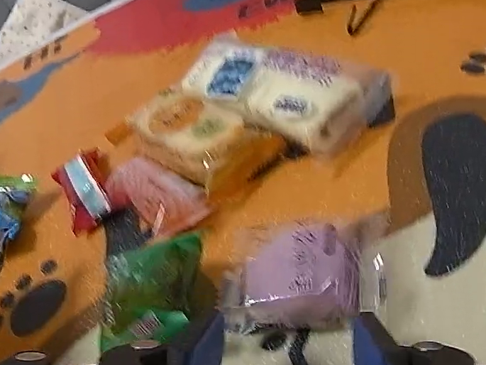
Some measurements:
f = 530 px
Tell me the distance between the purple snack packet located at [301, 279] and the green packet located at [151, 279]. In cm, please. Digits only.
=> 5.7
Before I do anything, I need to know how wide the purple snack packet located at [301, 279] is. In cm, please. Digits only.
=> 4.1
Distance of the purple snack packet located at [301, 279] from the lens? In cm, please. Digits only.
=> 18.1
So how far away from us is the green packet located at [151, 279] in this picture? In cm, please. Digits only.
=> 19.4
